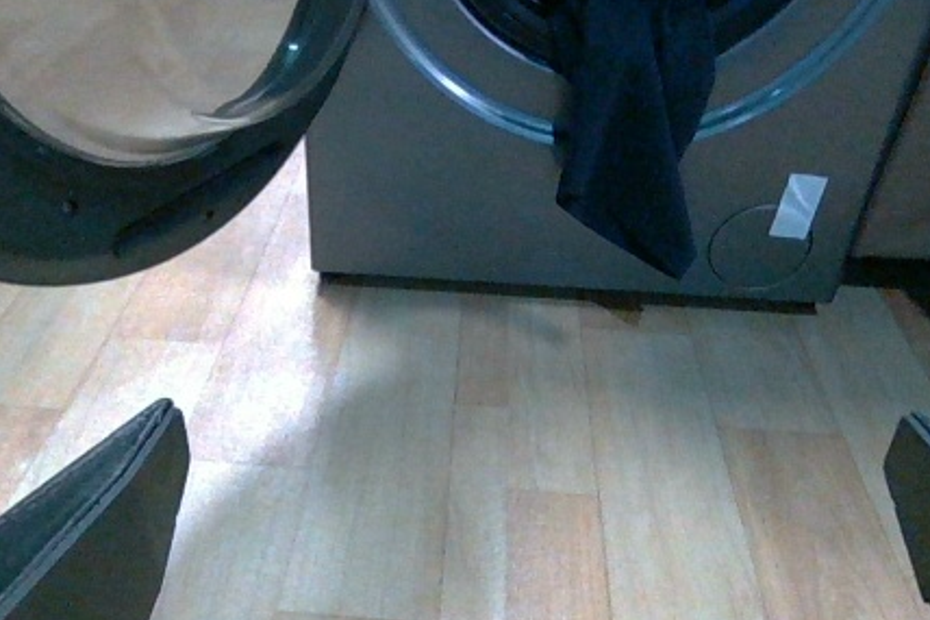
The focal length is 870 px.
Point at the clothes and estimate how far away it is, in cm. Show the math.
Position in the image: (629, 112)
Endpoints: (567, 96), (703, 113)
Size in the image = √((703 − 567)² + (113 − 96)²) = 137 px
Physical size ≈ 13.8 cm
Depth = focal length × physical size / size in the image = 870 × 13.8 / 137 = 87.6 cm
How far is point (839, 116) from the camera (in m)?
0.895
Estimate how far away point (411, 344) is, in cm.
96.8
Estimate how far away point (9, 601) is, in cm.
6.8
